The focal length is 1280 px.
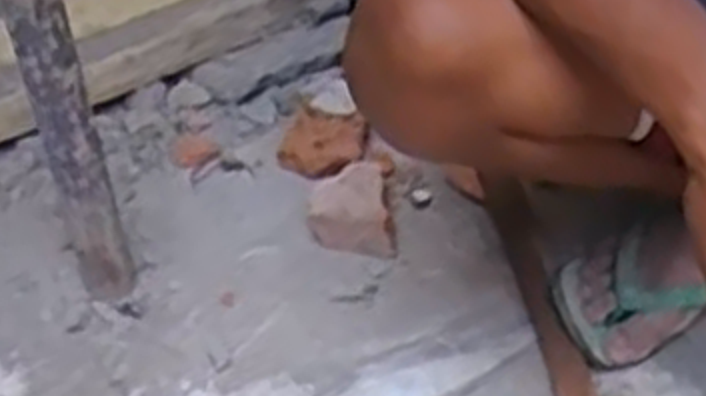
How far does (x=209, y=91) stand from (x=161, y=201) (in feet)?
0.45

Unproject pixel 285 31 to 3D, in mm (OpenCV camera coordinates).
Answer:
(-67, -165, 1285)

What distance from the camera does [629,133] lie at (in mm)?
823

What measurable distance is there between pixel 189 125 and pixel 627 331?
47.0 cm

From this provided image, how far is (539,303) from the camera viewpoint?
1.02m

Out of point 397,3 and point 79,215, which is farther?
point 79,215

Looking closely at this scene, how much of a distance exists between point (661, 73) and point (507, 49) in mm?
103

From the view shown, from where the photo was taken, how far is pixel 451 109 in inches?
30.93

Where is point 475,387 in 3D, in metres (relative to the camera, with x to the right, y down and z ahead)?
(0.095, 0.146, 0.980)

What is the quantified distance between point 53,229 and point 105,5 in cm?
24.4

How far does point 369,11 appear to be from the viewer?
76.4 cm

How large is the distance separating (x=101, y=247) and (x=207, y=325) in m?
0.11

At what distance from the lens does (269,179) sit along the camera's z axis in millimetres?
1158

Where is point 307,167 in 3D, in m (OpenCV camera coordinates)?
(-0.041, -0.027, 1.150)

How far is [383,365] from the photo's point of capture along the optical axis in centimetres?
99.8

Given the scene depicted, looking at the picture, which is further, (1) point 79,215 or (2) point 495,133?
(1) point 79,215

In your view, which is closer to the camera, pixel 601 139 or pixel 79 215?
pixel 601 139

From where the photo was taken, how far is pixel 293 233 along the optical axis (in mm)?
1107

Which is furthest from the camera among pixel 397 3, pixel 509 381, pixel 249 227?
pixel 249 227

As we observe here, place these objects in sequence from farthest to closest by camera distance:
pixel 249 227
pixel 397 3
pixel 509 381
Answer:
pixel 249 227 > pixel 509 381 > pixel 397 3

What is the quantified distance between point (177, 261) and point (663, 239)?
0.41 m

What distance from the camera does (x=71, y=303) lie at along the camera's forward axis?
3.433 feet

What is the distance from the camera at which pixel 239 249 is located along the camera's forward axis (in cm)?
110.1
